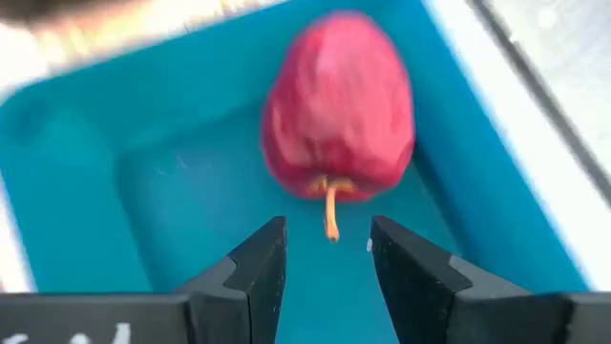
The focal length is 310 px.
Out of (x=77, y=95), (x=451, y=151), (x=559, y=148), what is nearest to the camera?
(x=77, y=95)

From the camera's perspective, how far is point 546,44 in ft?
0.74

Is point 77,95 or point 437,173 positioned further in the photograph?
point 437,173

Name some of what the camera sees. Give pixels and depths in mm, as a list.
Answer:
- red apple [340, 105]: 133 mm

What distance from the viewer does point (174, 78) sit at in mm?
147

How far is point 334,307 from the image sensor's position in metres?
0.18

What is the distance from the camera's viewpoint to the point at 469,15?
0.23 metres

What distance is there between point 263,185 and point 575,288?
15.7 centimetres

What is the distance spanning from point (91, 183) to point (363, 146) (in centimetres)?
13.5

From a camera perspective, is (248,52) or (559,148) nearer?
(248,52)

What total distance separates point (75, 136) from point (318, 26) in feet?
0.41

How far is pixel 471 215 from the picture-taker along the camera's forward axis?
6.78 inches

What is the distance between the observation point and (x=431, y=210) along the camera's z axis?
0.627 ft

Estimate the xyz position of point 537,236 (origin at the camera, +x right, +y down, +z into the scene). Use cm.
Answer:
(10.8, 2.8, 14.0)

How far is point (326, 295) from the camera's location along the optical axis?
0.18m

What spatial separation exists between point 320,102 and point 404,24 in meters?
0.07

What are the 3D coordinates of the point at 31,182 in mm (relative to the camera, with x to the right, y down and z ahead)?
(-108, 3, 122)

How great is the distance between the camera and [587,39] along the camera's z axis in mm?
230
